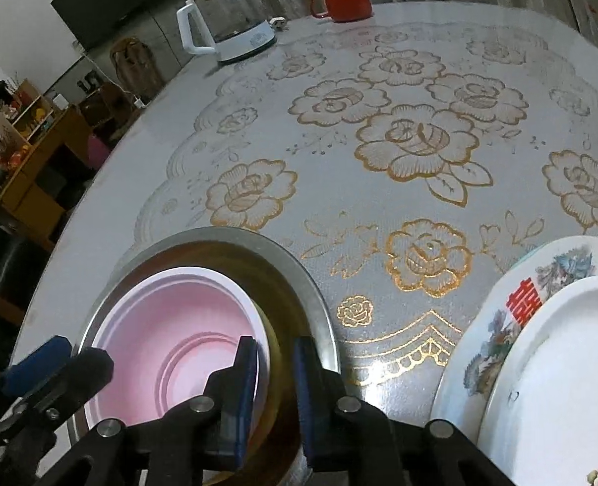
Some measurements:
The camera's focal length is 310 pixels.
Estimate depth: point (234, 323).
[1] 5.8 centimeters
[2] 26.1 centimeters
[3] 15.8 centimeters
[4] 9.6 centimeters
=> [3] 15.8 centimeters
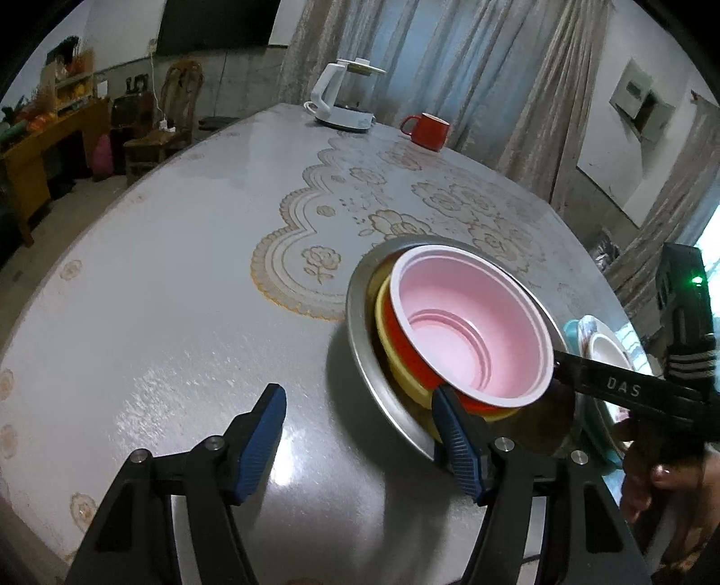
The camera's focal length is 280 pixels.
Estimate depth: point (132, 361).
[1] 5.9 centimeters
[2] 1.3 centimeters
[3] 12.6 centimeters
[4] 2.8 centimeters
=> [3] 12.6 centimeters
